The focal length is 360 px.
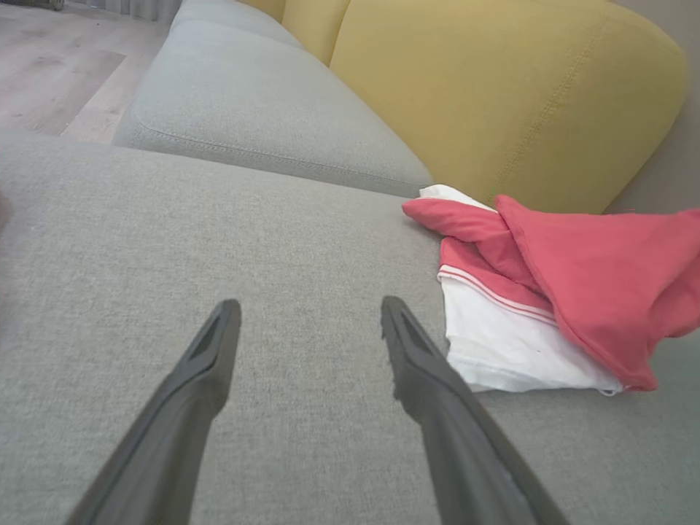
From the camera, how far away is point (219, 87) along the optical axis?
61.3 cm

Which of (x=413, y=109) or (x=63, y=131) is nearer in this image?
(x=413, y=109)

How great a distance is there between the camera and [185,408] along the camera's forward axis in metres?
0.066

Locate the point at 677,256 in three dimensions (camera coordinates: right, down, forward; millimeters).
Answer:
(223, -4, 260)

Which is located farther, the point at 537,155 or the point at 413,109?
the point at 413,109

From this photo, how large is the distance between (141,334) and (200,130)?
418 millimetres

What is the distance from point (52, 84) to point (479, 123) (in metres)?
1.551

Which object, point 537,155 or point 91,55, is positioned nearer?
point 537,155

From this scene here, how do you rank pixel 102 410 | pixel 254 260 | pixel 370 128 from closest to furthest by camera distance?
1. pixel 102 410
2. pixel 254 260
3. pixel 370 128

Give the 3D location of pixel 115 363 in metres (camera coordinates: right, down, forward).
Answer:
(-0.110, 0.048, 0.154)

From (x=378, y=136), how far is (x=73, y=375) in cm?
66.8

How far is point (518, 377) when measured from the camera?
227mm

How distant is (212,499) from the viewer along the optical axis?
0.131 metres

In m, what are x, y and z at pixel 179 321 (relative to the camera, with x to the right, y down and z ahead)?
(-0.093, 0.032, 0.184)

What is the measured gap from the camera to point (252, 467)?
0.475 feet

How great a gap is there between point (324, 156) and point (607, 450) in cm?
49.7

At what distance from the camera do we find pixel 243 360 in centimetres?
18.0

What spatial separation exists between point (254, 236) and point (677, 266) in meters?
0.292

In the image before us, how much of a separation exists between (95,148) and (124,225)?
141 millimetres

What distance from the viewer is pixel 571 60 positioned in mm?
567

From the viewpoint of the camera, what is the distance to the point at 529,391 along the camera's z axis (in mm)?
241

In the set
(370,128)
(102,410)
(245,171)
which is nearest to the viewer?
(102,410)

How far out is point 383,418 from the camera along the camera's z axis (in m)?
0.186
